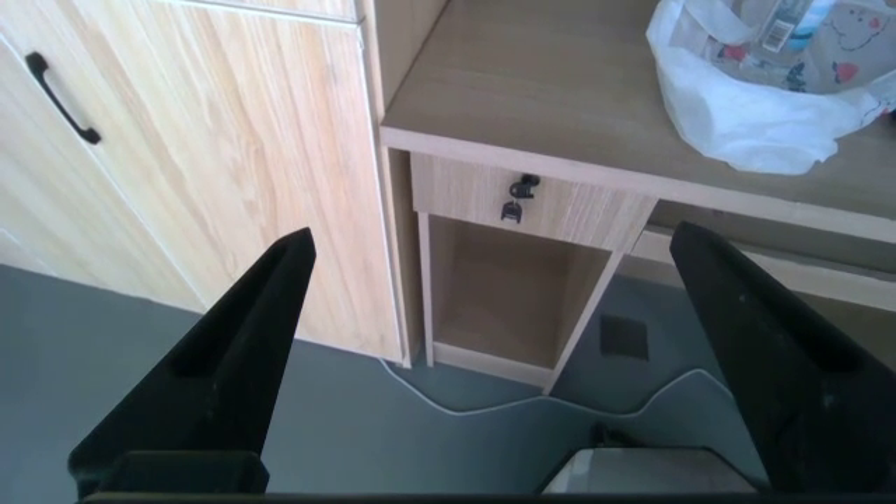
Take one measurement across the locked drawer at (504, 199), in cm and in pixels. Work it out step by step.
Real size ~ 29.2 cm
Edge pixels: (414, 182), (643, 225)
Apparent size = sqrt((643 - 414)**2 + (225 - 182)**2) = 233 px
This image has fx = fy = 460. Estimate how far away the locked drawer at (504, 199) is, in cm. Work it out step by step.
Distance = focal length * real size / apparent size = 460 * 29.2 / 233 = 57.6 cm
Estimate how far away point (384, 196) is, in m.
0.613
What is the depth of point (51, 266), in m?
1.050
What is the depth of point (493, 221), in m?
0.609
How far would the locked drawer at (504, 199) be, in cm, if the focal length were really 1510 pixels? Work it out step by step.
Distance = focal length * real size / apparent size = 1510 * 29.2 / 233 = 189.2 cm
